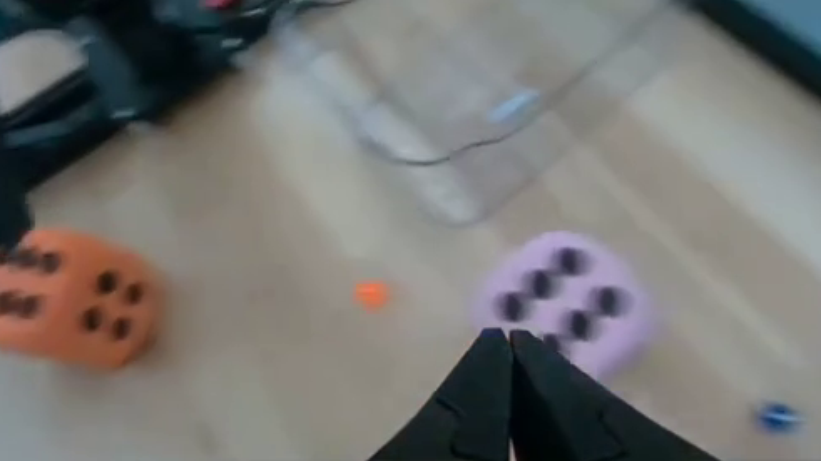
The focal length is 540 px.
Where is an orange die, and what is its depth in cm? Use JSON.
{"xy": [59, 299], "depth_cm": 32.8}
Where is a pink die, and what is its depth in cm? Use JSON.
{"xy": [566, 294], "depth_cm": 28.0}
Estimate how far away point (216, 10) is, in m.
0.464
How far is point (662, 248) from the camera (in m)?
0.363
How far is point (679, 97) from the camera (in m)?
0.402
